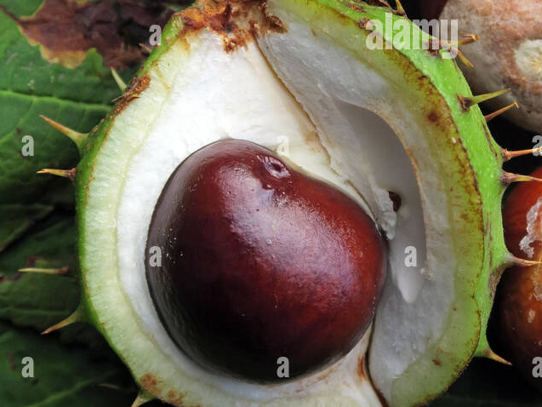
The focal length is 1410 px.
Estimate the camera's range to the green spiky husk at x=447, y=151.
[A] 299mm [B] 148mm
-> B
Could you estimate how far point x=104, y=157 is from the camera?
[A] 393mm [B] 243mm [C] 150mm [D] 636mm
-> C
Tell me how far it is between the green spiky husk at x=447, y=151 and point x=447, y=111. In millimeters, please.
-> 4mm
